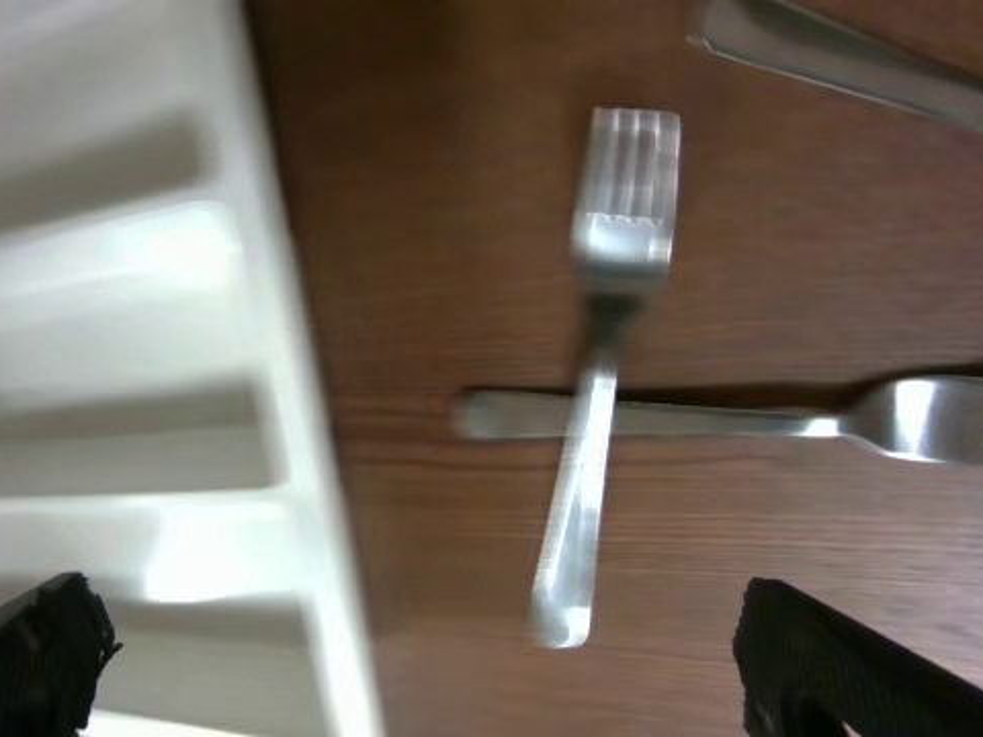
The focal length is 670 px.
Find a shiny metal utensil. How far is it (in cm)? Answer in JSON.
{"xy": [623, 215], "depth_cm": 21.9}
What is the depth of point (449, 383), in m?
0.25
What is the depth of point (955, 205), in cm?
18.5
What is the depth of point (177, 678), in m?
0.31
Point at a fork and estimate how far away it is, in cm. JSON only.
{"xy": [928, 418], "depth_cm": 19.5}
